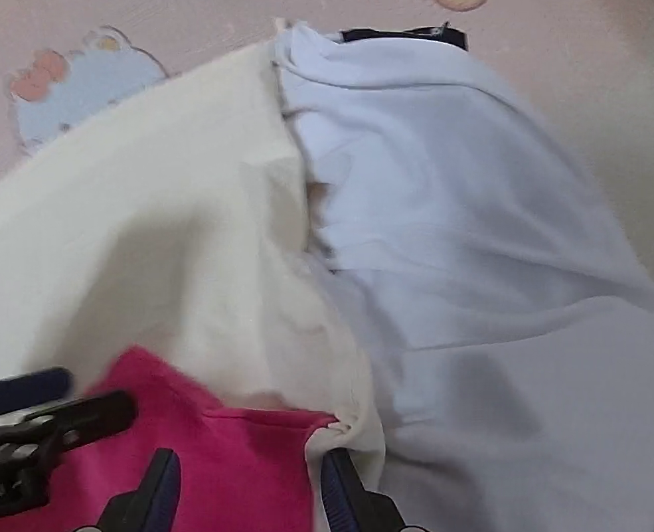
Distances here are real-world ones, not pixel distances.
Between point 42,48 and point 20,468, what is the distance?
16.30 inches

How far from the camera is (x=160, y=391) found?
0.143 m

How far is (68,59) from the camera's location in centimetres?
32.3

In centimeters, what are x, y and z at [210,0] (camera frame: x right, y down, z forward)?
(-9.7, -26.7, 33.1)

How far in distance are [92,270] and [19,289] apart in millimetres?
73

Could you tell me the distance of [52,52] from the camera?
1.023ft

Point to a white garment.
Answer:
(486,262)

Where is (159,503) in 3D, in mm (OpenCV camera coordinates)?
(-38, 54, 77)

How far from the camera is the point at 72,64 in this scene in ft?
1.076

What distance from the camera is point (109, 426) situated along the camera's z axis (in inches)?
5.12

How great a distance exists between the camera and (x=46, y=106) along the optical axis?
0.340 meters

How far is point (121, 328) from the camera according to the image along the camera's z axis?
0.186 metres

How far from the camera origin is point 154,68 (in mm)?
354

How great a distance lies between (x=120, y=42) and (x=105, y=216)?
228 mm
